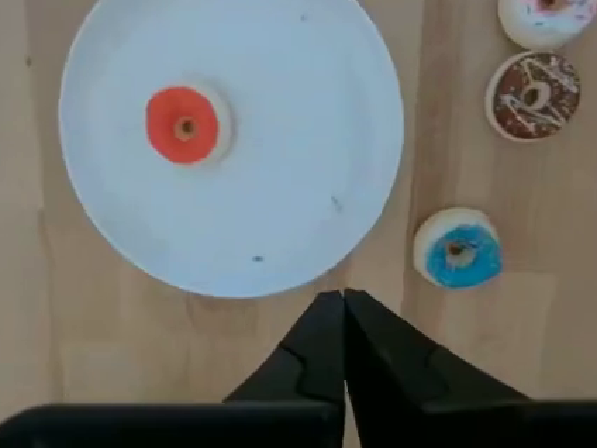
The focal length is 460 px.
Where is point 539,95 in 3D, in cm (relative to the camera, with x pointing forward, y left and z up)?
(24.5, -13.0, 7.0)

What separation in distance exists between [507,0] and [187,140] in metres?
0.187

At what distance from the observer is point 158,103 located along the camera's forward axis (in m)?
0.249

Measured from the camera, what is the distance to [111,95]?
0.265 m

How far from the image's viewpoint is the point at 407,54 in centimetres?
26.0

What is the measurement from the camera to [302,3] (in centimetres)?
24.6

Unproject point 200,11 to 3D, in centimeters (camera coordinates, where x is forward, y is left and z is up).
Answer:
(25.2, 5.5, 11.8)

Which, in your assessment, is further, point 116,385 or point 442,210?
point 116,385

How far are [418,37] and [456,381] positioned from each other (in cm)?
23.7

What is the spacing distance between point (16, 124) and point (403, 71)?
239mm

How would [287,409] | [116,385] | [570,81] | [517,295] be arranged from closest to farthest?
[287,409], [570,81], [517,295], [116,385]

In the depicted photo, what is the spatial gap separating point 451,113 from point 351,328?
21.4 cm

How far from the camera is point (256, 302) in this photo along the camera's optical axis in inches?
11.75

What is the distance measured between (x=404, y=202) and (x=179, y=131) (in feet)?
0.458

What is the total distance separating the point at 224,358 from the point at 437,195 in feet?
0.578

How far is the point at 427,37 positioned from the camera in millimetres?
257

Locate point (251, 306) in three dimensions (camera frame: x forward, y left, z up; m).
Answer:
(0.300, 0.031, -0.054)

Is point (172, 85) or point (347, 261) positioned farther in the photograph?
point (347, 261)

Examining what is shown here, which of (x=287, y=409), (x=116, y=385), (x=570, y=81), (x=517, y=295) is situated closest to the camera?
(x=287, y=409)

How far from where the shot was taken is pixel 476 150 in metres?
0.270

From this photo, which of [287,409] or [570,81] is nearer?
[287,409]

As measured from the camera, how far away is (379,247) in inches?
11.25

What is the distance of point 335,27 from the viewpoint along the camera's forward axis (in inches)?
9.74
